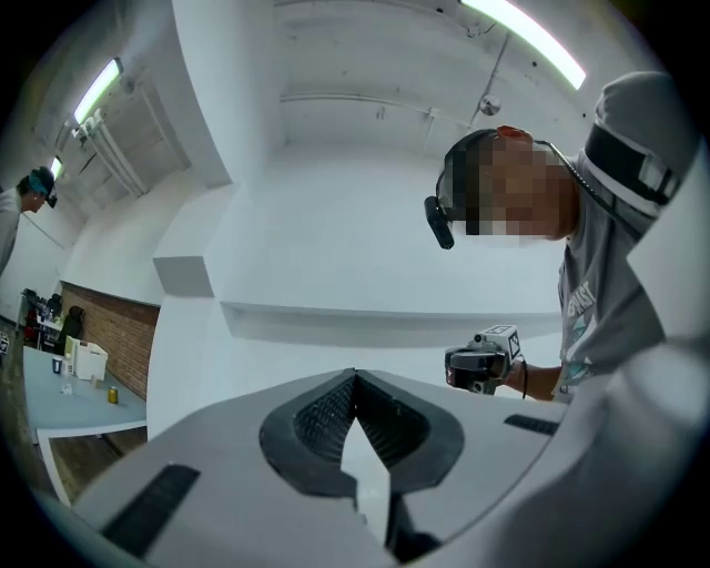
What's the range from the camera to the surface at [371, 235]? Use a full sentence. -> The range from the camera to the surface at [371, 235] is 88.1 cm.
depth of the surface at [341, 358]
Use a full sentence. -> The distance from the camera to the surface at [341, 358] is 76.2 cm.
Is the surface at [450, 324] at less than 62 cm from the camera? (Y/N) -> N
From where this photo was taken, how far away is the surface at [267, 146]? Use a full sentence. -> Along the camera's viewing axis, the surface at [267, 146] is 102.7 cm out.
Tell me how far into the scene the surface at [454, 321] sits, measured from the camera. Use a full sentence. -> The surface at [454, 321] has a depth from the camera of 87.2 cm.
